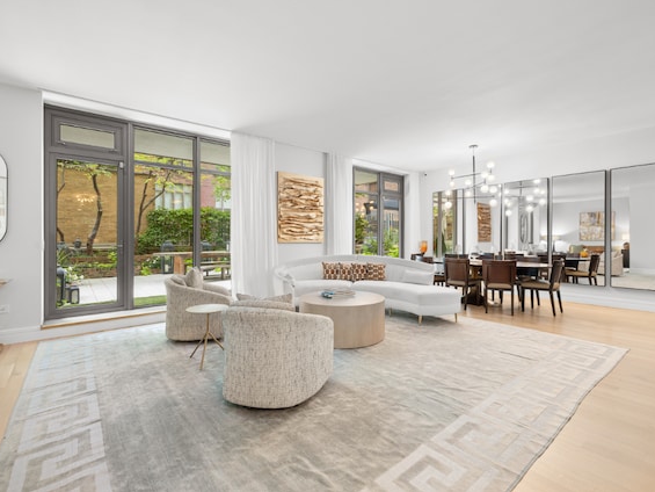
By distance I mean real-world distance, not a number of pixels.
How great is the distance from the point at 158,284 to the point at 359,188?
482 centimetres

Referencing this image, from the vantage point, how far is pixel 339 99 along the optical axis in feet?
13.9

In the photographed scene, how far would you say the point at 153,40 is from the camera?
2.97 metres

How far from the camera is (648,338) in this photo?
12.7ft

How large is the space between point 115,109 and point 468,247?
7344 millimetres

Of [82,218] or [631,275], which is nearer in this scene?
[82,218]

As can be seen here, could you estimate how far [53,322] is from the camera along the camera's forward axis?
4253 mm

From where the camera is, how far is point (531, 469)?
1674 millimetres

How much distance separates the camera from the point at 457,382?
106 inches

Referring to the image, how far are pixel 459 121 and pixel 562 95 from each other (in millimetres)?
1305

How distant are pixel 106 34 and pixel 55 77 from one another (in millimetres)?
1288

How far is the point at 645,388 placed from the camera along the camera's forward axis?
2577 mm

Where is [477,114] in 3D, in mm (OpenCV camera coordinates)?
(2156, -1891, 4669)

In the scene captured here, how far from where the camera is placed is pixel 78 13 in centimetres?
264

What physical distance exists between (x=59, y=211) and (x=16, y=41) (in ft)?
6.94

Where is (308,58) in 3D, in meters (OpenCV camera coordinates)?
(-0.18, -1.87, 3.28)

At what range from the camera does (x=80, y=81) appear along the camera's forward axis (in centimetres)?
375

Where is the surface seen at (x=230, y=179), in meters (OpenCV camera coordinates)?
(-1.70, -1.17, 5.78)

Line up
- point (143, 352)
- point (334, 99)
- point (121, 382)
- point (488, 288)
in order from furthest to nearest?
1. point (488, 288)
2. point (334, 99)
3. point (143, 352)
4. point (121, 382)

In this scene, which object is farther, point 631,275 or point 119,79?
point 631,275

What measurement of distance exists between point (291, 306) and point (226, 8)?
2375 millimetres

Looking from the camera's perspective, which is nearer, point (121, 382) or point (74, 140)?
point (121, 382)

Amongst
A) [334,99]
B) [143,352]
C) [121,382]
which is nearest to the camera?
[121,382]
